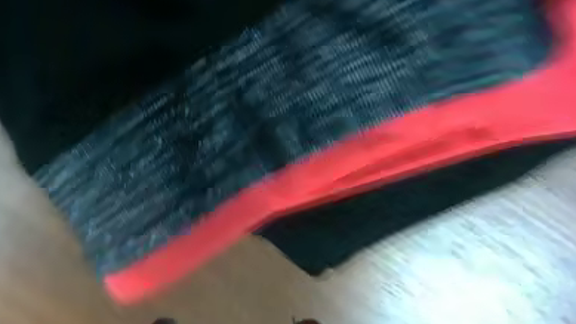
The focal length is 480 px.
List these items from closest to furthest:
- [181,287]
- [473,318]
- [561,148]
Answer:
[561,148], [473,318], [181,287]

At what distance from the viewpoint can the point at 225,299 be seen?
0.719ft

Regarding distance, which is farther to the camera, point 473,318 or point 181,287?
point 181,287

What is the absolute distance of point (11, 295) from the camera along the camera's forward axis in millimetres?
272

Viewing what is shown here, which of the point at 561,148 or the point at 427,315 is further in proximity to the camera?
the point at 427,315

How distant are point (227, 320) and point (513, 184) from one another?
0.454ft

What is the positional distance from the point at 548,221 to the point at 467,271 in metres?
0.032

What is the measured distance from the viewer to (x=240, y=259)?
0.671 ft

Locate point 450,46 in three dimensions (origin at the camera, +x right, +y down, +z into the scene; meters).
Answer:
(0.031, -0.023, 0.098)

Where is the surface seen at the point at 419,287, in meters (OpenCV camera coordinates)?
(0.049, 0.047, 0.186)

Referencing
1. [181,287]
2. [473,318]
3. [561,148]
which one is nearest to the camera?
[561,148]

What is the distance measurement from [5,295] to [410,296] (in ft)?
0.775

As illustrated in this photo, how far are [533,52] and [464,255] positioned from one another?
94mm

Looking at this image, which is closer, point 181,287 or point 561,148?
point 561,148

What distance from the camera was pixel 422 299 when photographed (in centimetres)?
18.9

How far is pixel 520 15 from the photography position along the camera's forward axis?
9.7 cm

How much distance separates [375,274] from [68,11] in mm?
145

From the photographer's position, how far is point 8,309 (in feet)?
0.921

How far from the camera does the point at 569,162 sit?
0.149m

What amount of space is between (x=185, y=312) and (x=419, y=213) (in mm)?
128

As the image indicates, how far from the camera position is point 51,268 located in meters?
0.246

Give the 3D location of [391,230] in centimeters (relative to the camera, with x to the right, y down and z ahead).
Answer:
(3.6, 2.4, 17.5)

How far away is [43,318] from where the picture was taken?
0.897 feet
